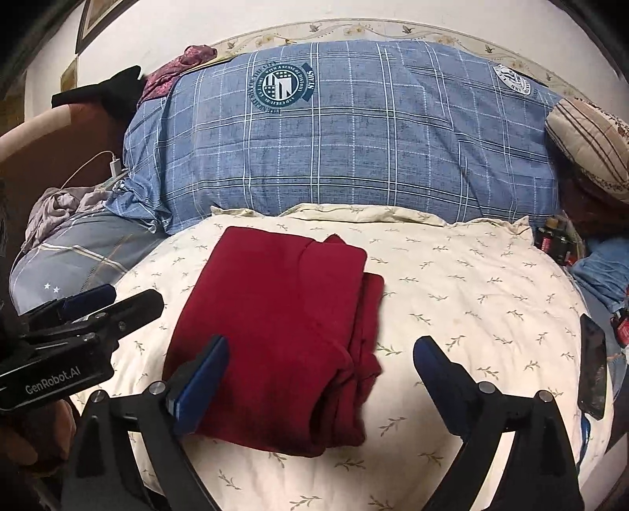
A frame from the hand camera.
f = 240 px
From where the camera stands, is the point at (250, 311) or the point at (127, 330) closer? The point at (127, 330).
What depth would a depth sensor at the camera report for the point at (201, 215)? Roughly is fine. 22 in.
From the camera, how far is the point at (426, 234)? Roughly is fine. 16 in.
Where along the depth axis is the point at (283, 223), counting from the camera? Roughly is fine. 19 in.
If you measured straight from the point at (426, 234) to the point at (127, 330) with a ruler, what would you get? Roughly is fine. 18 in.
